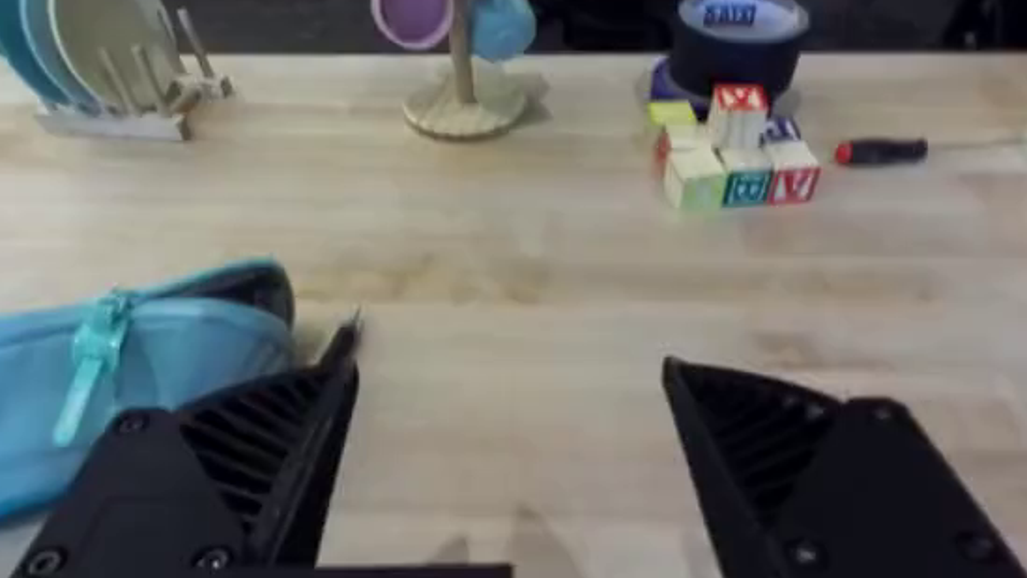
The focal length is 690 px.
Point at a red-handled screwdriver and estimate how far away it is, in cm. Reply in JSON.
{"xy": [906, 150], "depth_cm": 47.9}
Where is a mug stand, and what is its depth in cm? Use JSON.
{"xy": [457, 68], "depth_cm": 52.7}
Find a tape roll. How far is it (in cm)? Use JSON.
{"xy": [737, 38], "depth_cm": 47.0}
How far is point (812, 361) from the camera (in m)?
0.368
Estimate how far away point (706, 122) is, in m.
0.508
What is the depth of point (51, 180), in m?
0.504
